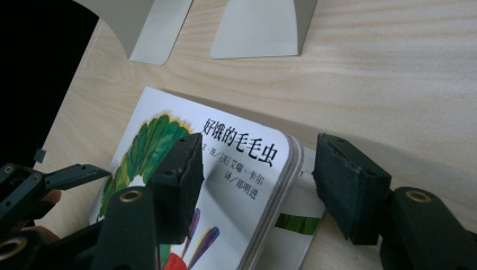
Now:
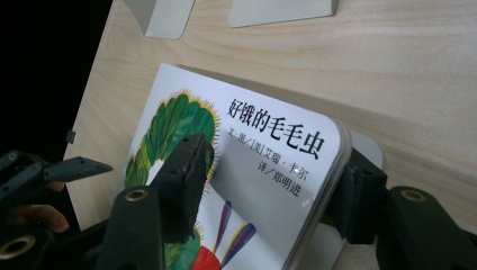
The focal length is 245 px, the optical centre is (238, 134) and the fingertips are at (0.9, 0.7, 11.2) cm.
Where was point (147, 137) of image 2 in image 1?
[128, 155]
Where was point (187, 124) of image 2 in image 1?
[166, 141]
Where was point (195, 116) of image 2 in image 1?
[174, 134]
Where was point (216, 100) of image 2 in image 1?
[193, 120]
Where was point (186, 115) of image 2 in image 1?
[166, 133]
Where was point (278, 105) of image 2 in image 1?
[244, 123]
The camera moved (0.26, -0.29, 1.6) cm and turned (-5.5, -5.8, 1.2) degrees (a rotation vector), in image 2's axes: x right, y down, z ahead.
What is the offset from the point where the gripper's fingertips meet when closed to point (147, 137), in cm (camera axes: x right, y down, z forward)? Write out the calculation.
In image 1: (128, 155)
Lens distortion: small
Corrected for the turn = (128, 155) rotated by (5.5, 5.8, -1.2) degrees = (157, 133)
Shift in x = 157 − 147 = 10 px
Pixels from centre = 157 − 238 = -81 px
Depth = (focal length × move right − pixels from centre × move ahead) / shift = (245 × 0.26 − (-81) × 1.6) / 10 = (63.7 − (-129.6)) / 10 = 193.3 / 10 = 19.3 cm
Right of the camera = (x − centre x) × depth / focal length = (147 − 238) × 19.3 / 245 = -7.2 cm
Down from the camera = (y − centre y) × depth / focal length = (137 − 134) × 19.3 / 245 = 0.2 cm
Offset = (right, down, depth) − fingertips = (-7.2, 0.2, 19.3) − (0.9, 0.7, 11.2) = (-8.1, -0.5, 8.1) cm
Between the fingers? no
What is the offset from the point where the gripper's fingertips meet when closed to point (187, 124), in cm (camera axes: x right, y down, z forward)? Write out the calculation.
In image 1: (166, 141)
Lens distortion: small
Corrected for the turn = (166, 141) rotated by (5.5, 5.8, -1.2) degrees = (192, 119)
Shift in x = 192 − 187 = 5 px, too small to triangulate
Depth by eye ≈ 15.0 cm
Right of the camera = (x − centre x) × depth / focal length = (187 − 238) × 15.0 / 245 = -3.1 cm
Down from the camera = (y − centre y) × depth / focal length = (124 − 134) × 15.0 / 245 = -0.6 cm
Offset = (right, down, depth) − fingertips = (-3.1, -0.6, 15.0) − (0.9, 0.7, 11.2) = (-4.0, -1.3, 3.8) cm
Between the fingers? no
